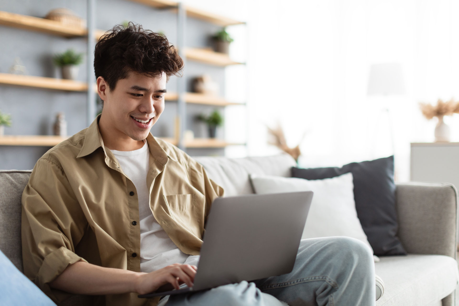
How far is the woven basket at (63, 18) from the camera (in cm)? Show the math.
Endpoints: (45, 14), (86, 27)
True size ≈ 32.2 cm
Size in the image = √((86 − 45)² + (27 − 14)²) = 43 px
Focal length ≈ 420 px
Distance from the camera = focal length × true size / size in the image = 420 × 32.2 / 43 = 314.5 cm
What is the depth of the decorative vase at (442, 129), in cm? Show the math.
Endpoints: (442, 115), (442, 142)
True size ≈ 20.6 cm
Size in the image = 142 − 115 = 27 px
Distance from the camera = focal length × true size / size in the image = 420 × 20.6 / 27 = 320.4 cm
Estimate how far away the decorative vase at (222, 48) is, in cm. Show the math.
Endpoints: (214, 43), (230, 43)
True size ≈ 17.1 cm
Size in the image = 230 − 214 = 16 px
Distance from the camera = focal length × true size / size in the image = 420 × 17.1 / 16 = 448.9 cm
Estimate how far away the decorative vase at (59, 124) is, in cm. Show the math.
Endpoints: (60, 112), (60, 136)
True size ≈ 18.6 cm
Size in the image = 136 − 112 = 24 px
Distance from the camera = focal length × true size / size in the image = 420 × 18.6 / 24 = 325.5 cm
